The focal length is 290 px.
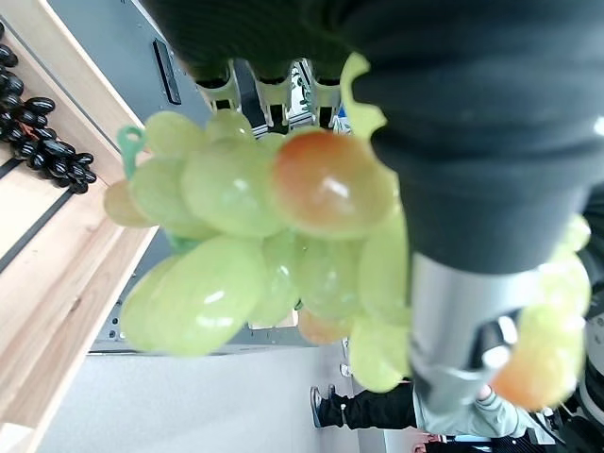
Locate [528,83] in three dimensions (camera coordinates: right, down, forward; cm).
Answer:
(3.1, -2.2, 4.2)

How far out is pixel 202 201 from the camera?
86 mm

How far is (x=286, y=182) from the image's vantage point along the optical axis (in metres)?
0.082

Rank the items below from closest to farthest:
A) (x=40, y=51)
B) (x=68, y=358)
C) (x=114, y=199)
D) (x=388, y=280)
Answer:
1. (x=388, y=280)
2. (x=114, y=199)
3. (x=68, y=358)
4. (x=40, y=51)

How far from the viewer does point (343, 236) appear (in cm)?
8.7

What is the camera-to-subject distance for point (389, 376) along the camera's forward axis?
0.357 feet

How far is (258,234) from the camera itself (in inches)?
3.65

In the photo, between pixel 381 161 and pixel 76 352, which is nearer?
pixel 381 161

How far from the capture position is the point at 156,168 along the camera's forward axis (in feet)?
0.303

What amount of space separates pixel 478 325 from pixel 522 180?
3.2 cm

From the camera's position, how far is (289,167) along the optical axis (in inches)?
3.20

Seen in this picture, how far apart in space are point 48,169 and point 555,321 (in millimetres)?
553

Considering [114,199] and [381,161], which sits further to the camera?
[114,199]

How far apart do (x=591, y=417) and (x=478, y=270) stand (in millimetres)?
289

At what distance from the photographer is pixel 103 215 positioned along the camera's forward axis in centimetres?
49.2

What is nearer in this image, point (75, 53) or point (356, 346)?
point (356, 346)

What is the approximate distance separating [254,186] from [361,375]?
0.082 metres

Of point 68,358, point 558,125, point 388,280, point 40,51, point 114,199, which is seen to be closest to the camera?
point 558,125

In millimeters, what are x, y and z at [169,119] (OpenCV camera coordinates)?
(-51, -45, 108)

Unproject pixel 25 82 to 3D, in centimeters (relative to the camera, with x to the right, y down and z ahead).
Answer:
(-37.3, -21.1, 38.6)

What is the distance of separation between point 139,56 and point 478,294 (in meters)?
0.926

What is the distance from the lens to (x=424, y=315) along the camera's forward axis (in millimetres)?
70
